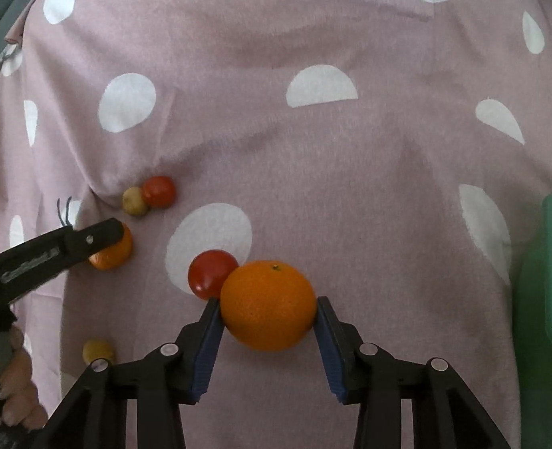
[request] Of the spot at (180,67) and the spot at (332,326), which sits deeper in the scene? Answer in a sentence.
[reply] Of the spot at (180,67) and the spot at (332,326), the one with the larger depth is the spot at (180,67).
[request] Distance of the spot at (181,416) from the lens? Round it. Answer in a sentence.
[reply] From where the picture was taken, the spot at (181,416) is about 11 centimeters away.
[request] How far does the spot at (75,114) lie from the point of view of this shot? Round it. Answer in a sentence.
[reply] The spot at (75,114) sits 17 centimeters from the camera.
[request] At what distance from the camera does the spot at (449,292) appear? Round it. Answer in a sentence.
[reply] The distance between the lens and the spot at (449,292) is 10 centimeters.
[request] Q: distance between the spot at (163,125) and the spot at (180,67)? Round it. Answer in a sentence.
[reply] The direct distance between the spot at (163,125) and the spot at (180,67) works out to 7 centimeters.
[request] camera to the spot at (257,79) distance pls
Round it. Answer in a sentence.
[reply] The spot at (257,79) lies at roughly 20 centimeters from the camera.
